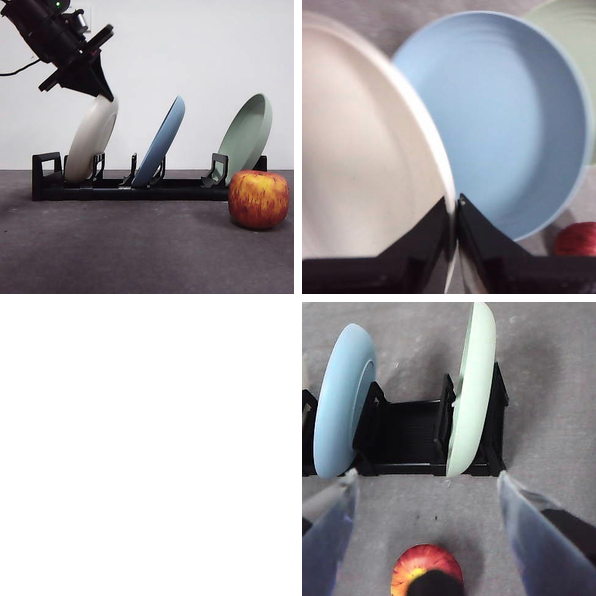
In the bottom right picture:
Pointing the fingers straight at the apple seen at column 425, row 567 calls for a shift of 0.3 centimeters to the left and 18.0 centimeters down.
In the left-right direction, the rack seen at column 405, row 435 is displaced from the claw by 3.5 centimeters to the left.
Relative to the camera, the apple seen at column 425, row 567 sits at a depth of 32.6 centimeters.
